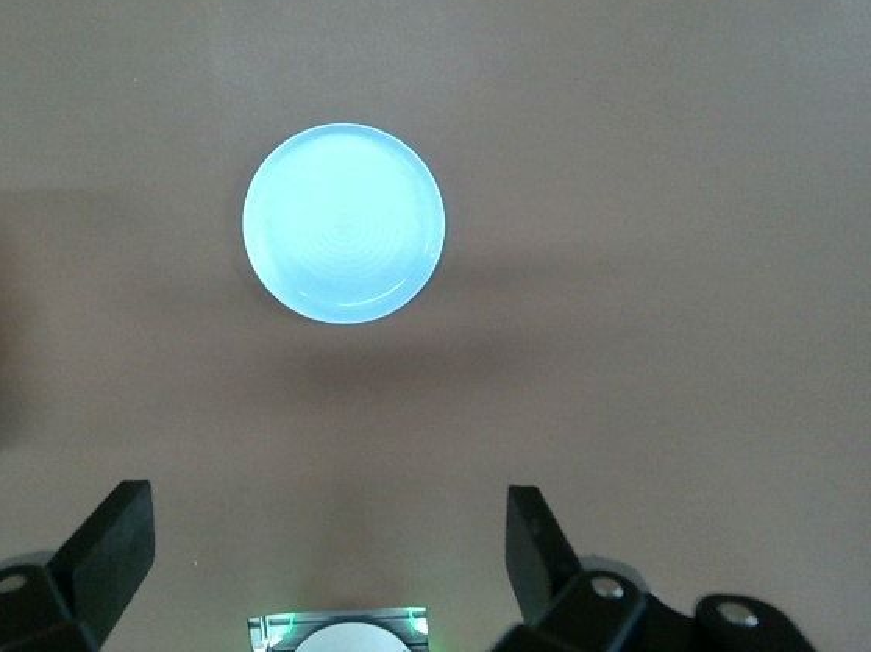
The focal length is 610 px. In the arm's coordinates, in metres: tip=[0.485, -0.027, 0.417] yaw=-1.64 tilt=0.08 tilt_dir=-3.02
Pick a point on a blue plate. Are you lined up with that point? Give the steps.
Blue plate: at (342, 222)
Spot straight below the gripper: (353, 259)
Error right in the picture ~ -0.009 m
Error up in the picture ~ 0.034 m
Picture right, in the arm's axes = (cos(yaw), sin(yaw)) = (cos(-1.64), sin(-1.64)) = (-0.069, -0.998)
Picture up, in the arm's axes = (-sin(yaw), cos(yaw)) = (0.998, -0.069)
Move = error right * picture right + error up * picture up = -0.009 * (-0.069, -0.998) + 0.034 * (0.998, -0.069) = (0.035, 0.007) m
Goal = tip + move = (0.485, -0.027) + (0.035, 0.007) = (0.520, -0.020) m
Length of the move = sqrt(0.035**2 + 0.007**2) = 0.036 m
Lined up (within 0.02 m)? 0.036 >= 0.02, so no
